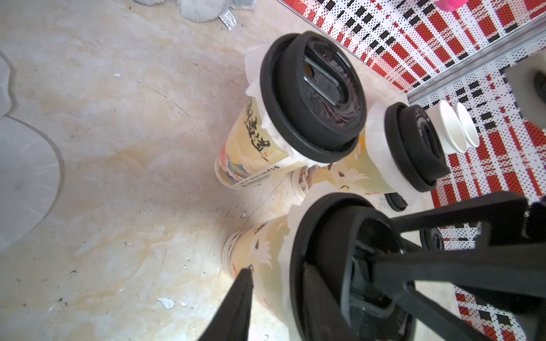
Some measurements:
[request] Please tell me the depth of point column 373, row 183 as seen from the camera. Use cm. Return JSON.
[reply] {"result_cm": 20.0}
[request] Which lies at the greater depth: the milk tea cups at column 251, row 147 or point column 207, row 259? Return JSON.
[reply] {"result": "point column 207, row 259"}
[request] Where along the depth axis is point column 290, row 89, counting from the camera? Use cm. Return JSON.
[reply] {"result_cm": 10.6}
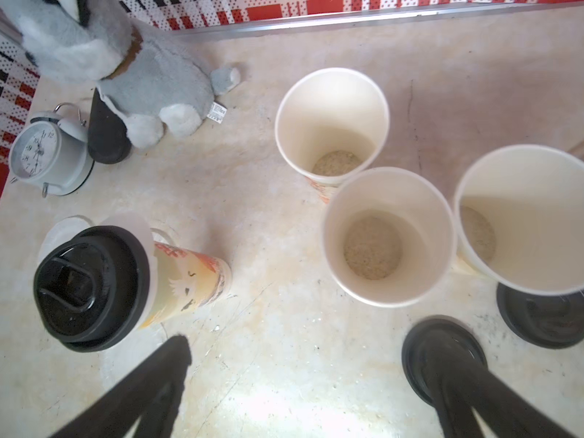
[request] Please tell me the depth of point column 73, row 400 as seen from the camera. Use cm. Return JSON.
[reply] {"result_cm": 38.7}
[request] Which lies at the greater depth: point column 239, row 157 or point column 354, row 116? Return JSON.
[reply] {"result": "point column 239, row 157"}
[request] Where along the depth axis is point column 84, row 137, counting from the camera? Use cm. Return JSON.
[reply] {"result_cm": 44.0}
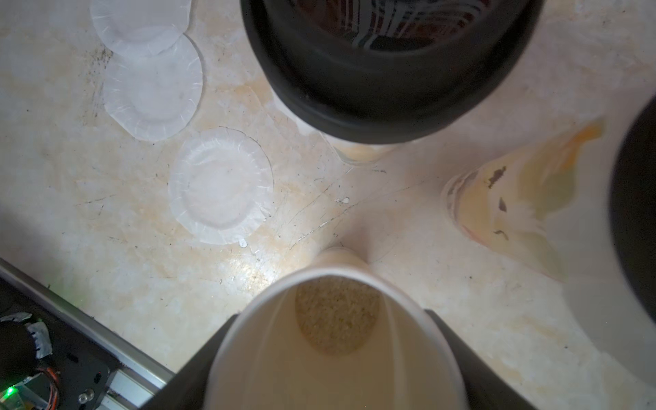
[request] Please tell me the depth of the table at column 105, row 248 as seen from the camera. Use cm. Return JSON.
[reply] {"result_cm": 25.7}
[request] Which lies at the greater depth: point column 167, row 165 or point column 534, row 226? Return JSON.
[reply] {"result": "point column 167, row 165"}
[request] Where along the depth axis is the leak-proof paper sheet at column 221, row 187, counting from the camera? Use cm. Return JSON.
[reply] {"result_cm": 24.9}
